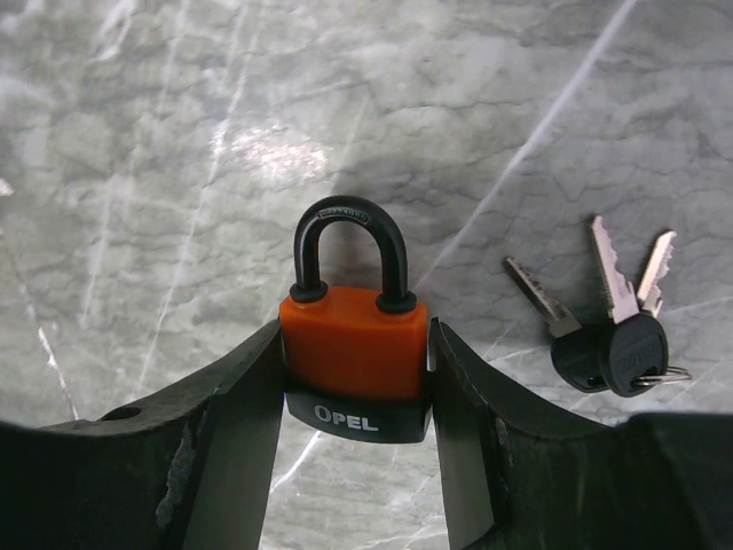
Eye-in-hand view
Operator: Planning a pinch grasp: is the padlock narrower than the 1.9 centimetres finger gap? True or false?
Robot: false
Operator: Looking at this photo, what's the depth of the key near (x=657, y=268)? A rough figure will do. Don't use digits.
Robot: thirteen centimetres
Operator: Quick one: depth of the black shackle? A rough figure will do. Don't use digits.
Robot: eleven centimetres
